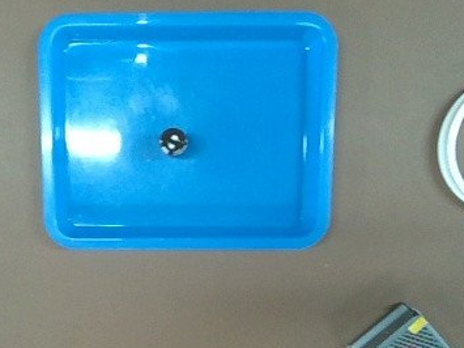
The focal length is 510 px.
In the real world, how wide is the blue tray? 33.3 cm
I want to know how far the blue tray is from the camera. 59.6 cm
